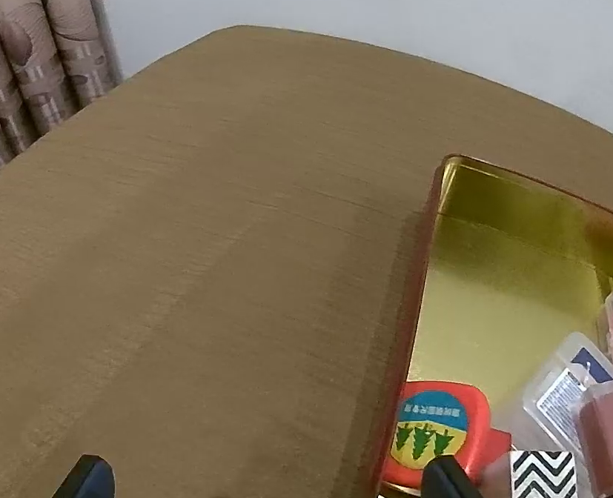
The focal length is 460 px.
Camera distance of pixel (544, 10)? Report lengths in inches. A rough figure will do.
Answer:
15 in
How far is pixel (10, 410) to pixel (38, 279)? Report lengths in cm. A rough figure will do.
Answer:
8 cm
